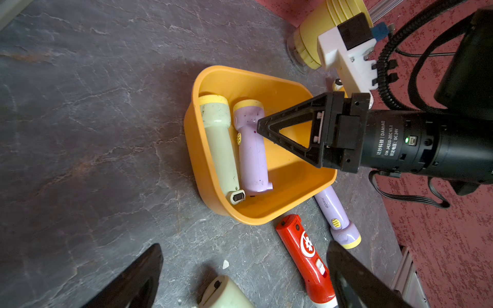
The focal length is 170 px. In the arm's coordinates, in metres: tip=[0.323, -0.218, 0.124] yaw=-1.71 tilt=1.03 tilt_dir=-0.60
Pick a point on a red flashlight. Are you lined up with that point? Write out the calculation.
Red flashlight: at (314, 271)
Where the gripper would land if lowered straight down: (179, 241)
Error right in the picture: about 0.179 m
Error up in the picture: about -0.039 m
Picture right, in the arm's axes = (cos(yaw), sin(yaw)) = (cos(-1.71), sin(-1.71)) = (-0.139, -0.990)
Picture up, in the arm's axes = (-sin(yaw), cos(yaw)) = (0.990, -0.139)
Move = error right * picture right + error up * picture up = 0.179 * (-0.139, -0.990) + (-0.039) * (0.990, -0.139) = (-0.063, -0.172) m
Goal = tip + move = (0.323, -0.218) + (-0.063, -0.172) = (0.260, -0.390) m
Length of the move = sqrt((-0.063)^2 + (-0.172)^2) = 0.183 m
Lined up (within 0.02 m)? 0.183 >= 0.02, so no
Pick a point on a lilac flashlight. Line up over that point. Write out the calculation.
Lilac flashlight: at (249, 108)
Where the gripper would land if lowered straight down: (179, 241)
Error right in the picture: about 0.055 m
Error up in the picture: about 0.150 m
Picture right, in the arm's axes = (cos(yaw), sin(yaw)) = (cos(-1.71), sin(-1.71)) = (-0.139, -0.990)
Picture up, in the arm's axes = (-sin(yaw), cos(yaw)) = (0.990, -0.139)
Move = error right * picture right + error up * picture up = 0.055 * (-0.139, -0.990) + 0.150 * (0.990, -0.139) = (0.141, -0.075) m
Goal = tip + move = (0.323, -0.218) + (0.141, -0.075) = (0.464, -0.293) m
Length of the move = sqrt(0.141^2 + (-0.075)^2) = 0.160 m
Lined up to begin with (within 0.02 m)? 0.160 >= 0.02, so no
